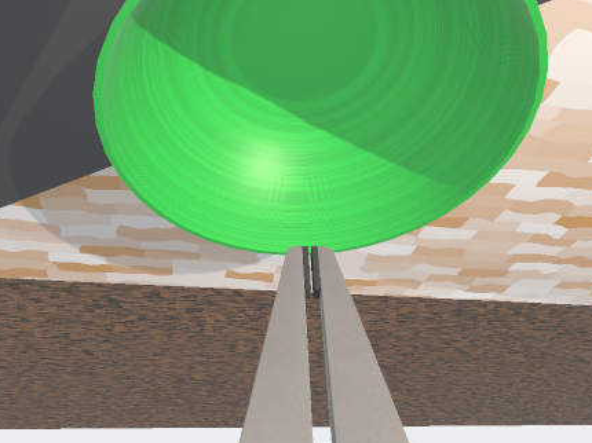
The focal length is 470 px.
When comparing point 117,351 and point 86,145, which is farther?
point 117,351

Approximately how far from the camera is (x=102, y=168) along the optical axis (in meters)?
0.331

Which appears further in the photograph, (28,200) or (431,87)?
(28,200)

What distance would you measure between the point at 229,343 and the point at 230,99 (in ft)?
8.437

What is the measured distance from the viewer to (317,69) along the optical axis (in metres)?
0.273

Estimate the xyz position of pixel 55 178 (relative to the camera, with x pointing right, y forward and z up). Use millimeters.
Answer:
(-177, 336, 32)

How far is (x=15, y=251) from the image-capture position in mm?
408

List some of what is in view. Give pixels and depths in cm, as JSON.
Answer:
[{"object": "bowl", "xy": [318, 92], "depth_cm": 28.7}]

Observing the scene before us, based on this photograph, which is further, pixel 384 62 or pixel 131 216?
pixel 131 216

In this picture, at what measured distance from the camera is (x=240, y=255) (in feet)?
1.441

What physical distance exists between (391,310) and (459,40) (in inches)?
92.73

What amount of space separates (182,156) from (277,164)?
0.210ft

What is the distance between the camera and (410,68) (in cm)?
26.5

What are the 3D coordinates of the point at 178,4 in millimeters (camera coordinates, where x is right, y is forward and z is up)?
(-55, 214, 101)

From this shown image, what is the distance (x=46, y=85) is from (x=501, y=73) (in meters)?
0.251

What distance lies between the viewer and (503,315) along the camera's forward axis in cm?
263.6

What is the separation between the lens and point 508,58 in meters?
0.211

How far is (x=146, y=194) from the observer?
9.36 inches
